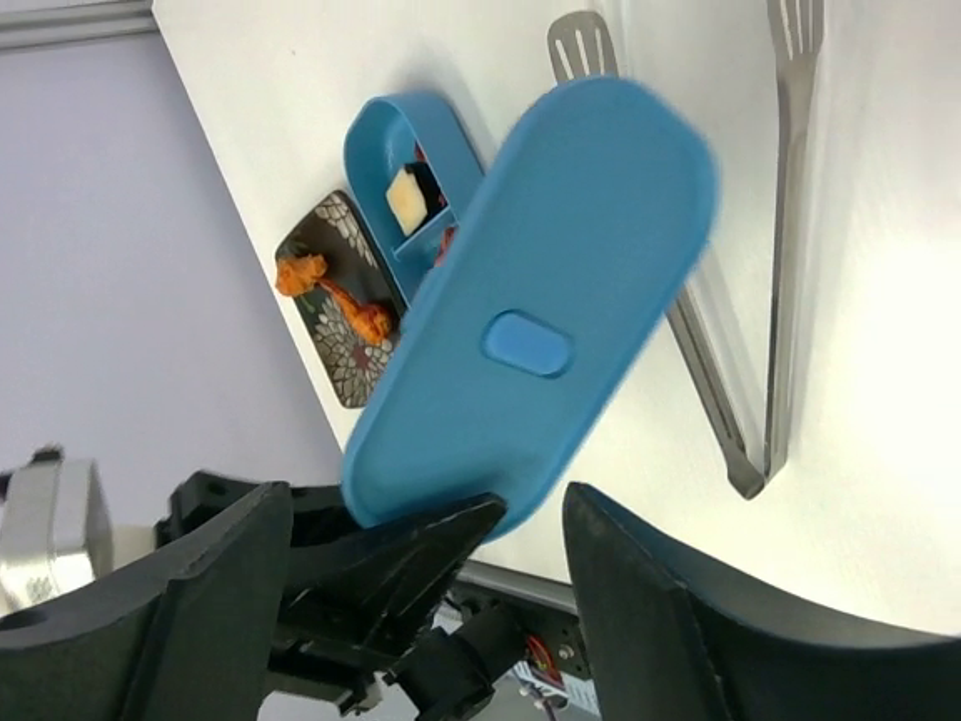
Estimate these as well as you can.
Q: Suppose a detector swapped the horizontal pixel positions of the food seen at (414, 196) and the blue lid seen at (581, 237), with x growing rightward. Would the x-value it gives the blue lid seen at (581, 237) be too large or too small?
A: Too small.
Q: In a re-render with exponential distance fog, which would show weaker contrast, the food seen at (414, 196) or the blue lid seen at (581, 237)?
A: The food.
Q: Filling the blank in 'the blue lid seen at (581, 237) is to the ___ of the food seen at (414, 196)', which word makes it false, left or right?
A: Left.
